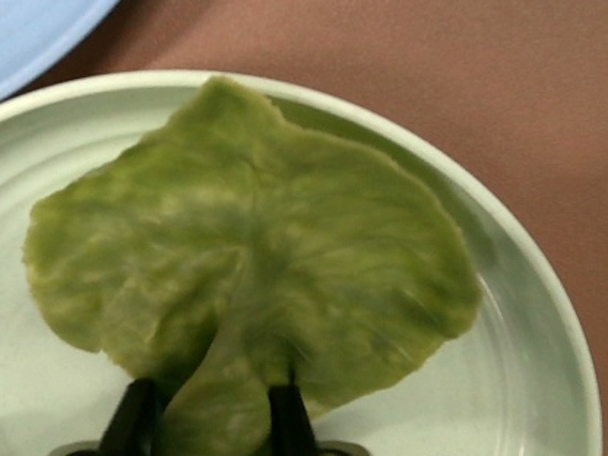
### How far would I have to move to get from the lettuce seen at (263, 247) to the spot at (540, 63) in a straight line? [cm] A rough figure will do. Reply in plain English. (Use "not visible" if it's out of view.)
From the lettuce seen at (263, 247) to the spot at (540, 63) it is 8 cm.

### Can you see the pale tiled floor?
No.

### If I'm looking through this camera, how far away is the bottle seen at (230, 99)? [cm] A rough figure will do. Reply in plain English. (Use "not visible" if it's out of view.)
not visible

